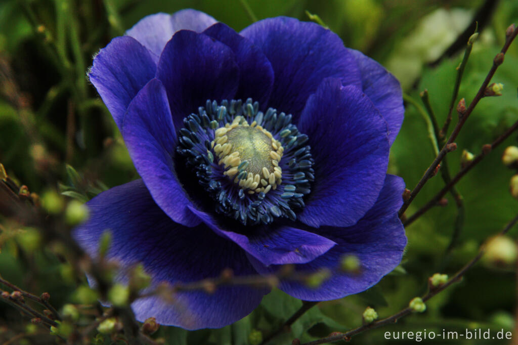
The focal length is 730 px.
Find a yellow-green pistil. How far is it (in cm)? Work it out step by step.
Location: (249, 155)
Opposite edges: (225, 124), (276, 187)
Apparent size = √((276 − 225)² + (187 − 124)²) = 81 px
Actual size ≈ 1.8 cm
Depth = focal length × actual size ÷ apparent size = 730 × 1.8 ÷ 81 = 16.2 cm
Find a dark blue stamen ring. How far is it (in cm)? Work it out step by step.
Location: (248, 159)
Opposite edges: (189, 115), (303, 203)
Apparent size = √((303 − 189)² + (203 − 115)²) = 144 px
Actual size ≈ 3.1 cm
Depth = focal length × actual size ÷ apparent size = 730 × 3.1 ÷ 144 = 15.7 cm
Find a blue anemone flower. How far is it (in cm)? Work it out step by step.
Location: (247, 162)
Opposite edges: (91, 82), (405, 237)
Apparent size = √((405 − 91)² + (237 − 82)²) = 350 px
Actual size ≈ 7.1 cm
Depth = focal length × actual size ÷ apparent size = 730 × 7.1 ÷ 350 = 14.8 cm
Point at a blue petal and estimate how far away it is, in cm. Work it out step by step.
Location: (169, 259)
Opposite edges: (88, 201), (245, 315)
Apparent size = √((245 − 88)² + (315 − 201)²) = 194 px
Actual size ≈ 3.6 cm
Depth = focal length × actual size ÷ apparent size = 730 × 3.6 ÷ 194 = 13.5 cm
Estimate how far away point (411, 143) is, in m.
0.181
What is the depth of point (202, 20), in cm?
16.0
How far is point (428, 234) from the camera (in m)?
0.196
